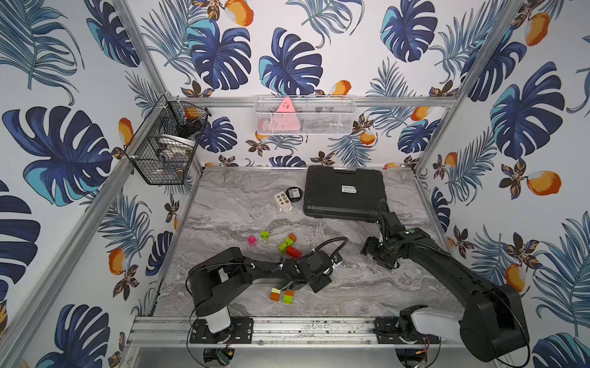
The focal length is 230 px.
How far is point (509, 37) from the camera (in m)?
0.738
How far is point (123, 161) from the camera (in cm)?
70.7
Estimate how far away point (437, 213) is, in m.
1.114
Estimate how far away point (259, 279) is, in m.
0.518
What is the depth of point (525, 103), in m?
0.678
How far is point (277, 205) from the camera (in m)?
1.060
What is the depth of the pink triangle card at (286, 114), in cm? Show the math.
Real span ≈ 13.2 cm
Edges: (286, 97), (286, 130)
Span in pixels = 130 − 97 = 33 px
Depth = focal length × real span / span in pixels = 230 × 13.2 / 33 = 92.0 cm
